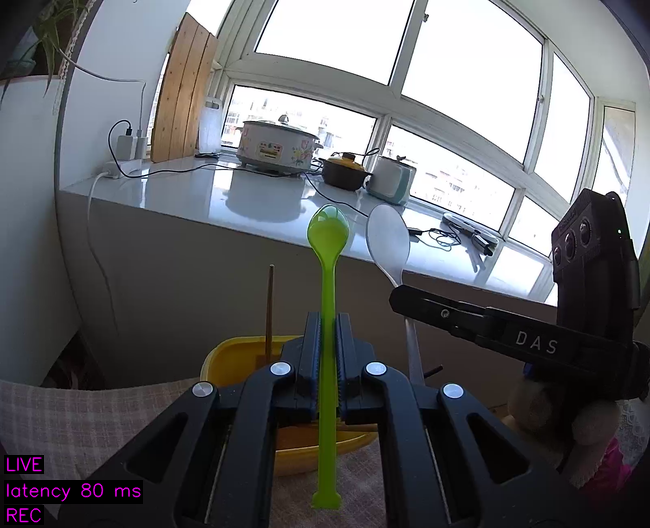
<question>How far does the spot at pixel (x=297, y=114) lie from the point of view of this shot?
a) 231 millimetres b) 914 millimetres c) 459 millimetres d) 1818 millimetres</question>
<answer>b</answer>
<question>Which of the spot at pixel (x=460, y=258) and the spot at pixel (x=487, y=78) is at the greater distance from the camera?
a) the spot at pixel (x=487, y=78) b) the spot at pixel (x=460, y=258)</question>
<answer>a</answer>
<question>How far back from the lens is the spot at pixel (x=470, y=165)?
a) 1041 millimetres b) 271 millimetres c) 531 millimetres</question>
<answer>a</answer>
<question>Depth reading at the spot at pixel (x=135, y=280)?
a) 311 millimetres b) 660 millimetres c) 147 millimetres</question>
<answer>a</answer>
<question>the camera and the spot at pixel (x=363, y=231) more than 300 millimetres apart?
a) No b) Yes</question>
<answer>b</answer>
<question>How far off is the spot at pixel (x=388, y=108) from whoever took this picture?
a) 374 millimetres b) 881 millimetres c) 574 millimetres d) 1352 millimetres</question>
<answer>b</answer>
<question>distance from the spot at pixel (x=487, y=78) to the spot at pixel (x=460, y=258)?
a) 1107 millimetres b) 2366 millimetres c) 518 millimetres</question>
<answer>a</answer>
